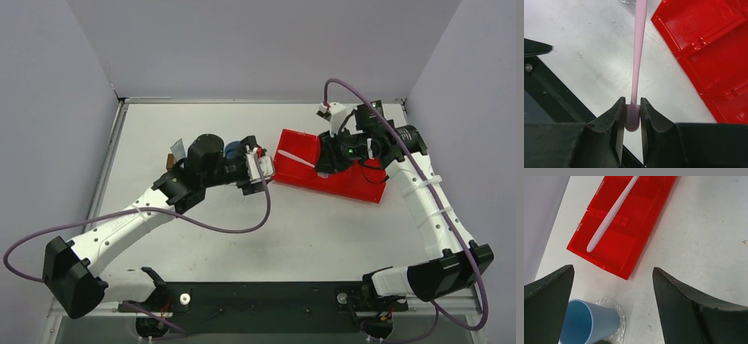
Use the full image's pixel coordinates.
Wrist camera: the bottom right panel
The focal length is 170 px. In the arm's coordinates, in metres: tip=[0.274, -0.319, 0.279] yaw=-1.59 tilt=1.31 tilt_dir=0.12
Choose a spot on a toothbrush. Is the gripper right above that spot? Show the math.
Toothbrush: pixel (614, 210)
Going straight down, the gripper lands at: (672, 301)
Gap right in the picture ≈ -0.020 m
Gap up in the picture ≈ 0.092 m
Picture right, in the arm's axes = (cos(yaw), sin(yaw)) = (cos(-1.59), sin(-1.59)) = (-0.019, -1.000)
Picture up, in the arm's axes = (-sin(yaw), cos(yaw)) = (1.000, -0.019)
Move = gap right × picture right + gap up × picture up = -0.020 × (-0.019, -1.000) + 0.092 × (1.000, -0.019) = (0.092, 0.018) m
New position = tip + move = (0.274, -0.319) + (0.092, 0.018) = (0.366, -0.301) m
Length of the move = √(0.092² + 0.018²) = 0.094 m
Lined up (within 0.02 m)? 0.094 ≥ 0.02, so no
